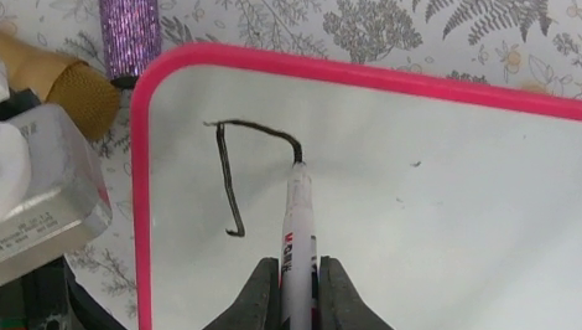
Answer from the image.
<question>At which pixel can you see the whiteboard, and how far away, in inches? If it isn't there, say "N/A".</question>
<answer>[515, 225], 8.4 in</answer>
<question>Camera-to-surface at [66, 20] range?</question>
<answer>15.0 in</answer>
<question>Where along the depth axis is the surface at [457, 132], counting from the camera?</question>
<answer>7.4 in</answer>
